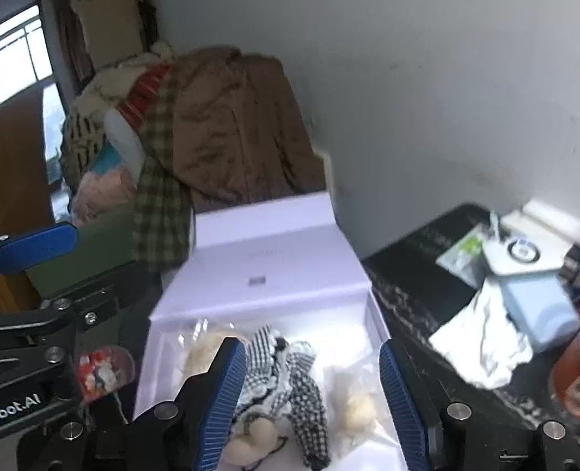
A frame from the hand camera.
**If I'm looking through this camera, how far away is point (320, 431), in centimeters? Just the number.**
22.3

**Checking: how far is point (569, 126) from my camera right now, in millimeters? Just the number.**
302

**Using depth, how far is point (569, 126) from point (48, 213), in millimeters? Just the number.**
1574

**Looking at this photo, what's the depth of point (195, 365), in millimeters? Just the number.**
272

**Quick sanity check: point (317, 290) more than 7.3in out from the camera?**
Yes

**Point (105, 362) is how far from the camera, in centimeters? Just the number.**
86.7

